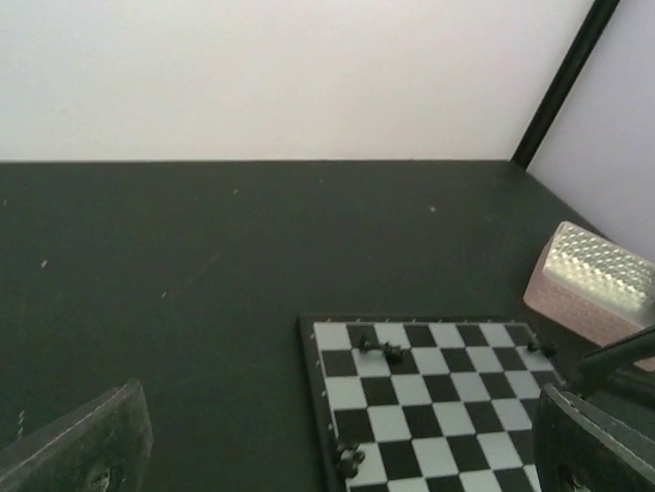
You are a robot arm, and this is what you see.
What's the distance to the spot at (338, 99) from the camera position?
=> It's roughly 29.0 inches from the lens.
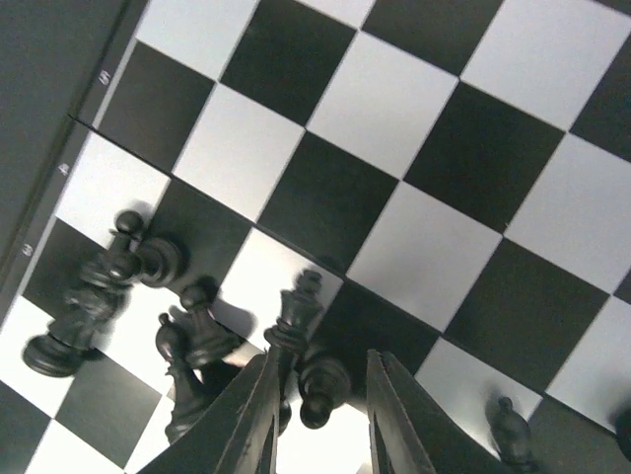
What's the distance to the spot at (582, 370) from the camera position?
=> It's roughly 4.1 inches from the lens.
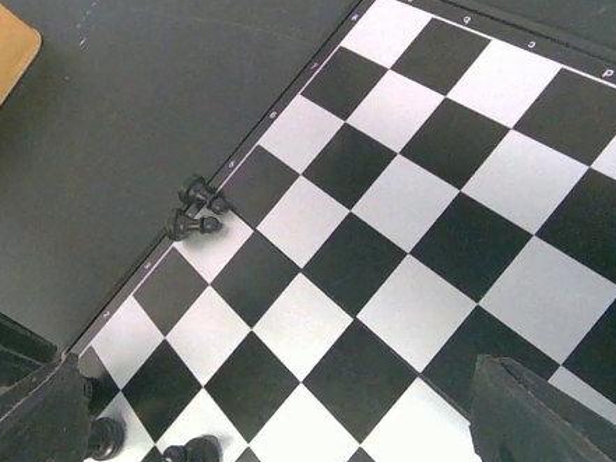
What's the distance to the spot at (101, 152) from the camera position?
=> It's roughly 13.1 inches from the lens.
